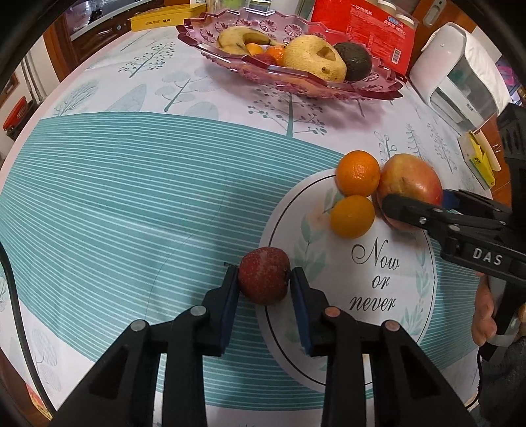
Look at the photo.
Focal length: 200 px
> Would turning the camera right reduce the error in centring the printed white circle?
Yes.
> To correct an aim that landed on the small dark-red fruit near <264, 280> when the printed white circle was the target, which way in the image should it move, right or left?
Right.
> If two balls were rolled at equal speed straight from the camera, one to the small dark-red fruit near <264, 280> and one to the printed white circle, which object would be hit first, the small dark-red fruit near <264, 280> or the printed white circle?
The small dark-red fruit.
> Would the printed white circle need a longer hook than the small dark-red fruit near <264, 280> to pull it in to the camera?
Yes.
